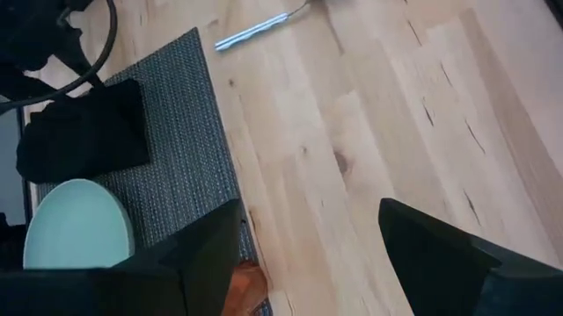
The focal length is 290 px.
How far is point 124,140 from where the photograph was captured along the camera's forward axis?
408mm

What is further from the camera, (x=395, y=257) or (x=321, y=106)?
(x=321, y=106)

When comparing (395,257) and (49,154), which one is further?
(49,154)

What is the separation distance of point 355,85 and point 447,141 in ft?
0.36

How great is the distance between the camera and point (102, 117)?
1.377 feet

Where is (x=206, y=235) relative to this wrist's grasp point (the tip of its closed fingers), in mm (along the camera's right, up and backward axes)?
(-30, -1, 36)

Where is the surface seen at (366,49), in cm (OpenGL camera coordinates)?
(9.3, 12.2, -31.3)

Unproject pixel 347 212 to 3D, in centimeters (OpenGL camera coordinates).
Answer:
(6.8, -5.5, -29.8)

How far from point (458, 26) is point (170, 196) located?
1.261 ft

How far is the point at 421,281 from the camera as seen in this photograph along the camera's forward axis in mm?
79

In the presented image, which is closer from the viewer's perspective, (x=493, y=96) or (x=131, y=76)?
(x=493, y=96)

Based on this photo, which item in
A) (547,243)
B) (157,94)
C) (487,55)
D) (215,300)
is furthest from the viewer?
(157,94)

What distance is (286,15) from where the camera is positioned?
350 mm

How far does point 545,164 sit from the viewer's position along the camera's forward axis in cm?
24.7

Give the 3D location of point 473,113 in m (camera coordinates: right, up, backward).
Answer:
(0.183, 0.044, -0.270)

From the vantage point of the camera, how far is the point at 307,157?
32.0cm

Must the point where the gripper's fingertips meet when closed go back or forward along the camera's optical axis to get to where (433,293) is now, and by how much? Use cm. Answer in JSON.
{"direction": "back", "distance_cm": 3.5}

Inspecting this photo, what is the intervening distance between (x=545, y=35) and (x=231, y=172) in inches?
13.44

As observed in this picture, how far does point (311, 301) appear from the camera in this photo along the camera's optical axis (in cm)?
29.8

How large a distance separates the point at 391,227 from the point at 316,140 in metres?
0.23

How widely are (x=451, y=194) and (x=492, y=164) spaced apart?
1.74 inches

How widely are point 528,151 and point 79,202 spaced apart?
53.9cm

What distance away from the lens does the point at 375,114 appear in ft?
0.99

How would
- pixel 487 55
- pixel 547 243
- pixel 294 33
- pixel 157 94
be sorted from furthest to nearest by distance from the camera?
pixel 157 94 → pixel 294 33 → pixel 487 55 → pixel 547 243

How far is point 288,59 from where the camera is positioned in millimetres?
343

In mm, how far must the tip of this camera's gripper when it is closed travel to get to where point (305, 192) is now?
207

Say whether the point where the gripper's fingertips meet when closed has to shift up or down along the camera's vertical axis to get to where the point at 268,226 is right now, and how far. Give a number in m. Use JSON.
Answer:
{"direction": "down", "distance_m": 0.058}
